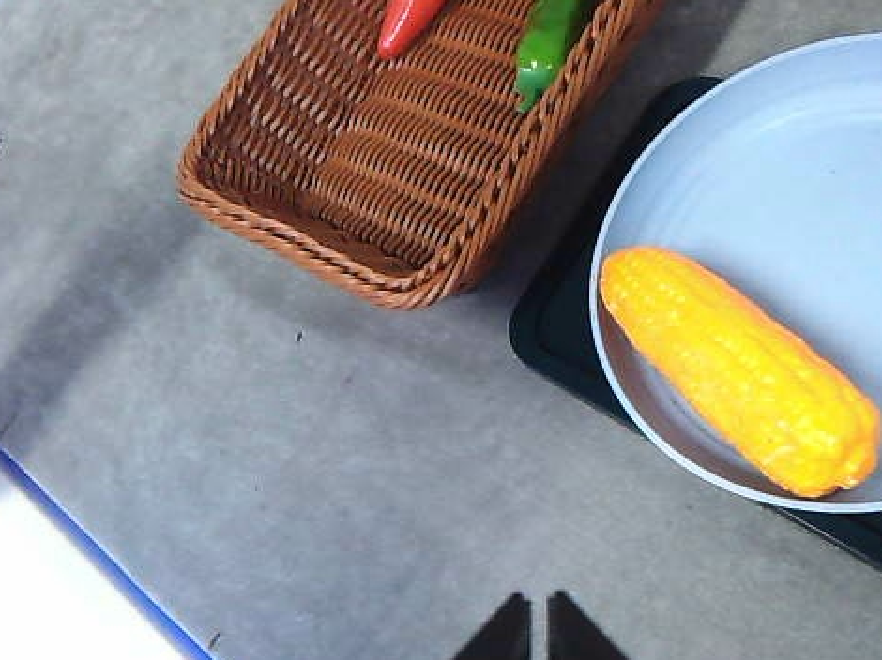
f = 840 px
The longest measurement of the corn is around 13.1 centimeters.
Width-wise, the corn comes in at 4.6 centimeters.
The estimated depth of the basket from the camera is 41.0 centimeters.
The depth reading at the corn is 30.8 centimeters.
